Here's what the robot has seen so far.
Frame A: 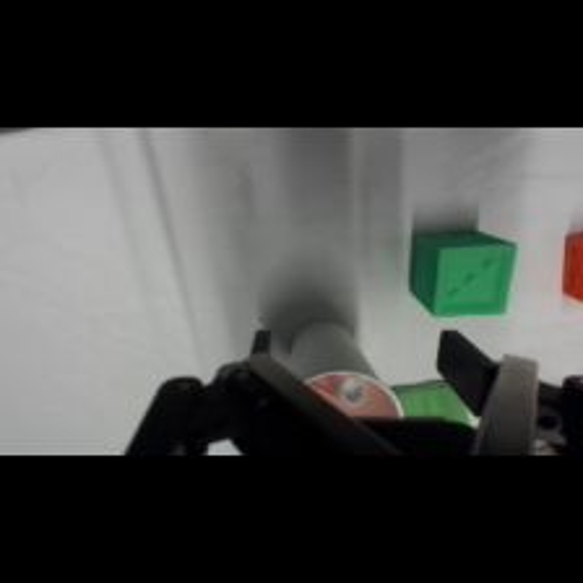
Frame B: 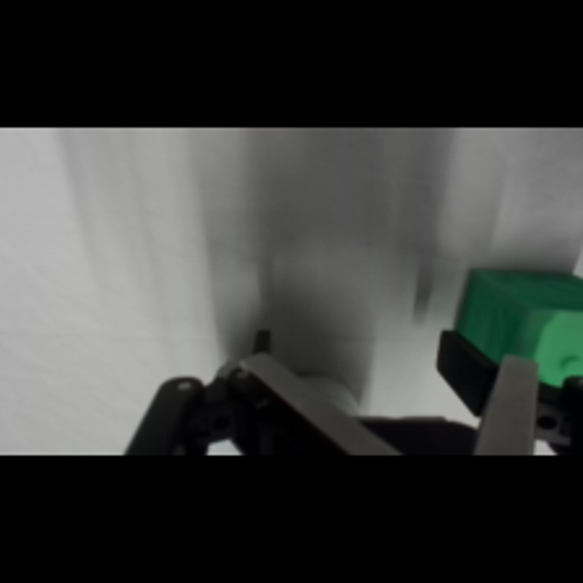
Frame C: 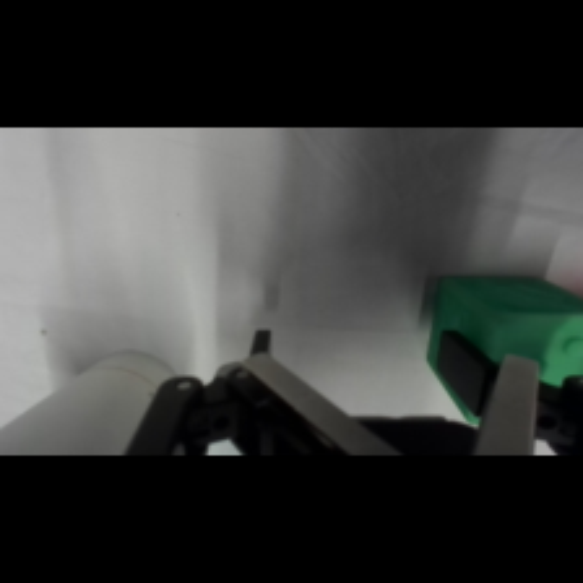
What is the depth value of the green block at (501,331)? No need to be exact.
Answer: 5 inches
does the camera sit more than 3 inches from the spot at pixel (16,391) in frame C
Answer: yes
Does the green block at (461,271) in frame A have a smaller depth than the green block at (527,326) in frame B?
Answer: no
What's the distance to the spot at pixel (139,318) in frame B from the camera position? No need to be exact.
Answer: 8 inches
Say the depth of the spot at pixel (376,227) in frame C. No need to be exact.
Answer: 6 inches
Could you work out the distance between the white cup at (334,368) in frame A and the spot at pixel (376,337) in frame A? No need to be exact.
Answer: 4 inches
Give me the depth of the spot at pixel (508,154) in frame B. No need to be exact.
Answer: 6 inches
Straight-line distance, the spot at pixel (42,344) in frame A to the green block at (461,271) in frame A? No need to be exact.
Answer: 15 inches
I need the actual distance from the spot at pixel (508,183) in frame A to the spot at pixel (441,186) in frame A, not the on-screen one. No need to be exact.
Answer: 2 inches
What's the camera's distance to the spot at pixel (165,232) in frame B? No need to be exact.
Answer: 7 inches
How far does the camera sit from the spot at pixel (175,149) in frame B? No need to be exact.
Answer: 6 inches
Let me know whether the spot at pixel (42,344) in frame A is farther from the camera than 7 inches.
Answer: yes
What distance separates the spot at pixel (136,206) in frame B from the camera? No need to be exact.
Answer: 7 inches
